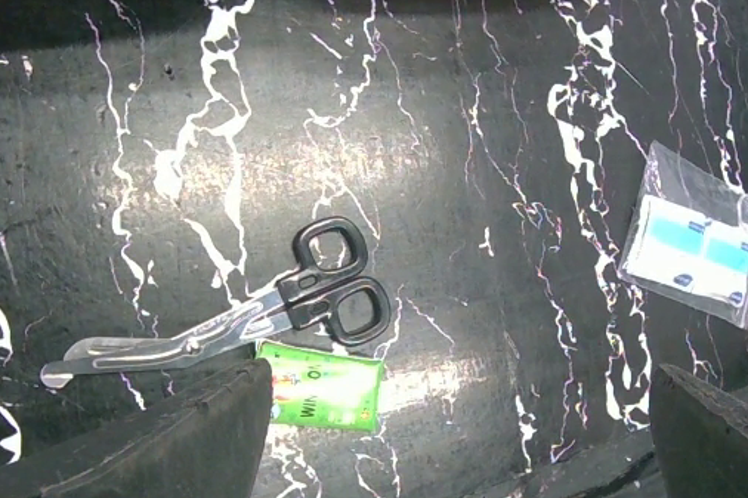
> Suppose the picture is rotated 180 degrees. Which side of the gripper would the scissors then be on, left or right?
right
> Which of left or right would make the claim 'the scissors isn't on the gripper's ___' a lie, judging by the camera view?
left
